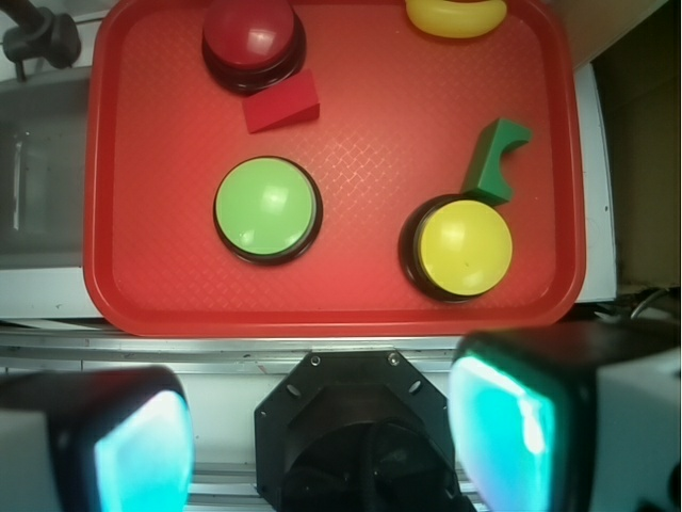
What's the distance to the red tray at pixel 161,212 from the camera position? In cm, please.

28.7 cm

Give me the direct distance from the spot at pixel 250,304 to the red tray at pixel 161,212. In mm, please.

106 mm

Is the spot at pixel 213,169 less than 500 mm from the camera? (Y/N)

Y

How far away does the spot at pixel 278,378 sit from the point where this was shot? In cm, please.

28.7 cm

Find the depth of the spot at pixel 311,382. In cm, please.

27.0 cm

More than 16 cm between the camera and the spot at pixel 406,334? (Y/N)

Y

